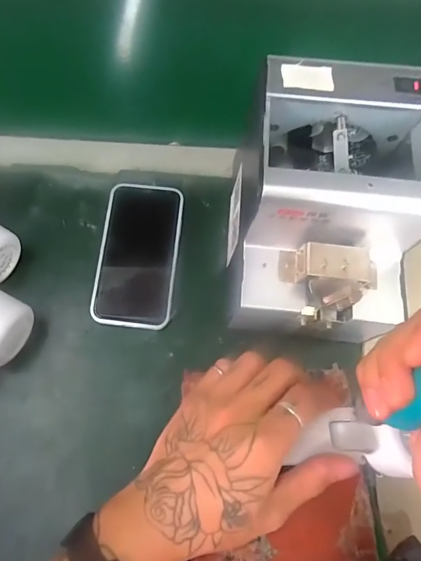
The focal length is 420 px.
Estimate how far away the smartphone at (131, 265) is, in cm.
40.5
